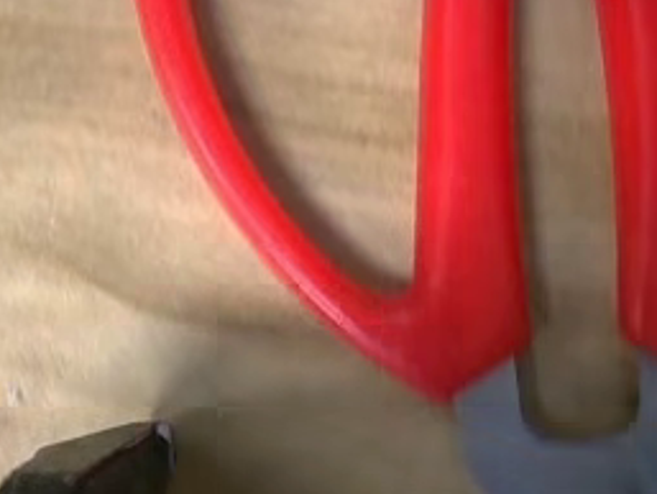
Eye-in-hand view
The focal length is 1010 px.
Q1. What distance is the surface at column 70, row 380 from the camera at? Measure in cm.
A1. 10.8 centimetres

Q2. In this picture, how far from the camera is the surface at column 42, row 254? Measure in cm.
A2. 11.1 centimetres

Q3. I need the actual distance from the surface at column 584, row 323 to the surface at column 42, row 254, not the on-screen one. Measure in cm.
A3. 5.8 centimetres

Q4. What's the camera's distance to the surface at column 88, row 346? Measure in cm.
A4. 10.9 centimetres

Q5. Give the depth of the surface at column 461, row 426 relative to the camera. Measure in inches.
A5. 4.0 inches

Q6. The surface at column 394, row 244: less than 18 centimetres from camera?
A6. Yep

